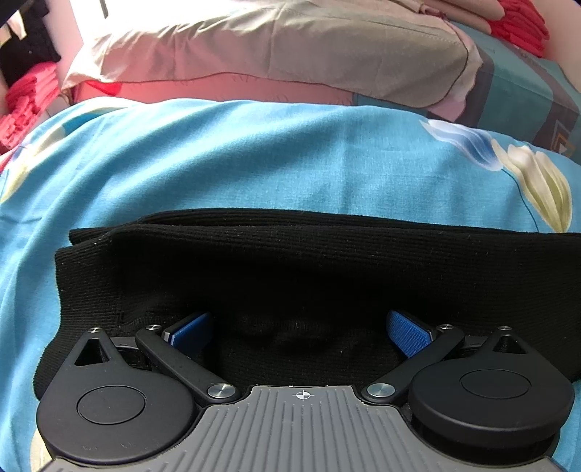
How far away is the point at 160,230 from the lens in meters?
0.122

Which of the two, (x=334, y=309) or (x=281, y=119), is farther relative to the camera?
(x=281, y=119)

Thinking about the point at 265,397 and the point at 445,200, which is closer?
the point at 265,397

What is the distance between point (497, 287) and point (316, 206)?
12.4 centimetres

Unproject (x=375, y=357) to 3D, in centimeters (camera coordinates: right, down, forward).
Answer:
(3.8, 5.8, 12.6)

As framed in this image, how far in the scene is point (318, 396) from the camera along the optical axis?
63mm

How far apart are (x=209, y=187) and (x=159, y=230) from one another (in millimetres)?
56

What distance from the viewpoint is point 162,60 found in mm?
454

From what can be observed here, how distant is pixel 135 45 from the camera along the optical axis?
416 mm

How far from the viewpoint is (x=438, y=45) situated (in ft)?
1.356

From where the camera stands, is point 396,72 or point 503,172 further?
point 396,72

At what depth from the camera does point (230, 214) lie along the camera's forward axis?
0.499ft

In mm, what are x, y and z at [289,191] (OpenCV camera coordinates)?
(-7, -34, 172)

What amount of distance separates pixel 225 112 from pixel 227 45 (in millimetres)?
401

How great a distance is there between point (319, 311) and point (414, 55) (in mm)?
585

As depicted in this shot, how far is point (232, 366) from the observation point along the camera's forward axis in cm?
12.5

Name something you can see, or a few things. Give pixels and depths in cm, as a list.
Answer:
- beige pillow (272, 47): 45.5 cm
- blue flowered bedsheet (254, 153): 17.9 cm
- black knit pants (291, 261): 12.4 cm

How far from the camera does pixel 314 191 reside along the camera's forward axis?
0.172 metres
